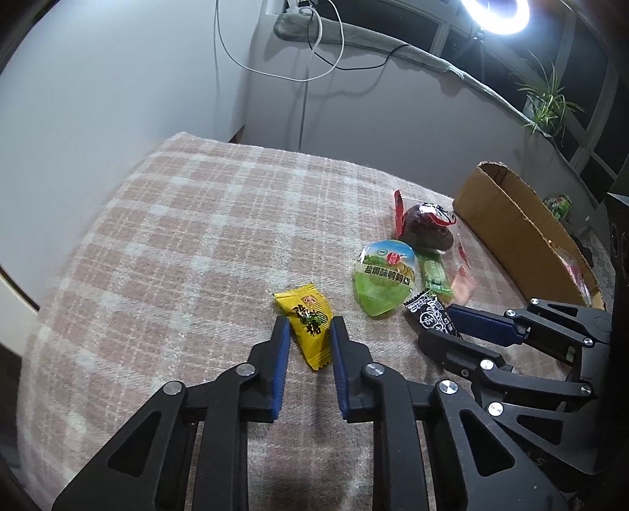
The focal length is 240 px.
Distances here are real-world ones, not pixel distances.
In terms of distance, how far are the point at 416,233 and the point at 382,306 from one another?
0.069m

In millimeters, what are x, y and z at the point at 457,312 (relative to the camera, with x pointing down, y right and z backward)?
(33, 96, -134)

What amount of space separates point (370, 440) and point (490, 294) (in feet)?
0.546

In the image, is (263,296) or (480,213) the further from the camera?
(480,213)

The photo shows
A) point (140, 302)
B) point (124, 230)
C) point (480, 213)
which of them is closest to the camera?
point (140, 302)

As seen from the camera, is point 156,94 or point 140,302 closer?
point 140,302

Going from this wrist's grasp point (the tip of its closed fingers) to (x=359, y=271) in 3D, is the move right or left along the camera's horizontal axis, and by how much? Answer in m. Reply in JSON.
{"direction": "right", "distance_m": 0.031}

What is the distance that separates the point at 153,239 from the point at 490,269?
11.50 inches

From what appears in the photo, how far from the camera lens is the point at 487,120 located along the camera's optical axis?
461mm

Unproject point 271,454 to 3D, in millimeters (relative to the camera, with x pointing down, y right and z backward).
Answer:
(86, -17, -81)

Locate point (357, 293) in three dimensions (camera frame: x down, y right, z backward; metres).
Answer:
(0.019, 0.029, -0.146)

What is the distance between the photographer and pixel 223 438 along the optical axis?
0.154 feet

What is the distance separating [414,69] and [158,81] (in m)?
0.554

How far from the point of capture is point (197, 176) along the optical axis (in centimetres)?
18.4

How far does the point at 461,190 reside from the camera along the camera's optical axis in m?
0.223

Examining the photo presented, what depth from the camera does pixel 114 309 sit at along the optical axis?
104 mm

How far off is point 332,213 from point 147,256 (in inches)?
5.46

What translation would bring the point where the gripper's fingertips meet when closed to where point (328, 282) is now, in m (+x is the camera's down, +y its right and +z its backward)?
(-0.022, 0.011, -0.017)

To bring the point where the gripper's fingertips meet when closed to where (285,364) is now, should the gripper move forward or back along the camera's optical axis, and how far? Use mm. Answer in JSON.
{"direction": "back", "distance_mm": 39}

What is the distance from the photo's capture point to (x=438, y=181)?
647 millimetres

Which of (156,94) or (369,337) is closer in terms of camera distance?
(369,337)

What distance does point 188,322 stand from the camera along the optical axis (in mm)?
113

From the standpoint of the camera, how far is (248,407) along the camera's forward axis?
0.063m

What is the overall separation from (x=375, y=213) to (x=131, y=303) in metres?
0.193

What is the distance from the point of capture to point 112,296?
0.107 m

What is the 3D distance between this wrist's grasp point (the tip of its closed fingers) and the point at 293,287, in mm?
24

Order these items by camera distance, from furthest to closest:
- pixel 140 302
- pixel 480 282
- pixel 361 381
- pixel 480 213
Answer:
1. pixel 480 213
2. pixel 480 282
3. pixel 140 302
4. pixel 361 381
